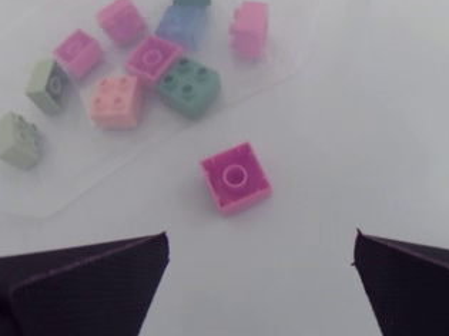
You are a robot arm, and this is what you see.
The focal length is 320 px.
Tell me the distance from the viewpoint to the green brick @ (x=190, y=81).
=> around 0.205 m
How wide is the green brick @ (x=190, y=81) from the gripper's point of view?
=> around 0.037 m
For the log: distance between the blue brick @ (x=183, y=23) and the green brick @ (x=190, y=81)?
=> around 0.059 m
